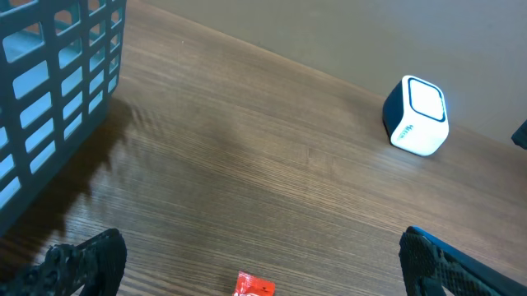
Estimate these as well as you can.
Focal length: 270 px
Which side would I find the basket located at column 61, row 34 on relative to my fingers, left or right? Left.
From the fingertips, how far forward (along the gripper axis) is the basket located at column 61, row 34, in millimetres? Around 101 millimetres.
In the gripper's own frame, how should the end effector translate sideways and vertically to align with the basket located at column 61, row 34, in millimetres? 121 millimetres to the left, 64 millimetres up.
